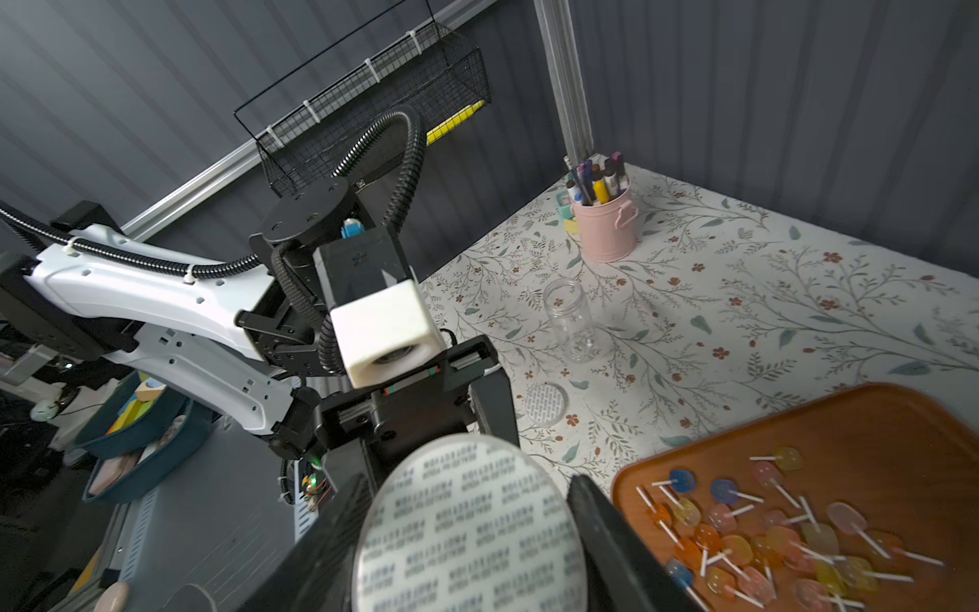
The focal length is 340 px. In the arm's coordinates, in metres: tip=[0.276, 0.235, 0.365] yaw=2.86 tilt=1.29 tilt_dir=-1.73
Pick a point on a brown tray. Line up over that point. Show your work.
Brown tray: at (858, 470)
Going straight down, the gripper lands at: (476, 496)
Gap right in the image ≈ 0.243 m
Gap up in the image ≈ 0.098 m
Image right, in the arm's axes = (cos(yaw), sin(yaw)) = (cos(2.86), sin(2.86)) = (-0.961, 0.278)
Image up, in the arm's axes = (-sin(yaw), cos(yaw)) = (-0.278, -0.961)
Move = gap right × image right + gap up × image up = 0.243 × (-0.961, 0.278) + 0.098 × (-0.278, -0.961) = (-0.261, -0.027) m
Goal = tip + move = (0.276, 0.235) + (-0.261, -0.027) = (0.015, 0.208) m
Length of the move = √((-0.261)² + (-0.027)²) = 0.262 m
Lined up before moving (within 0.02 m)? 0.262 ≥ 0.02, so no
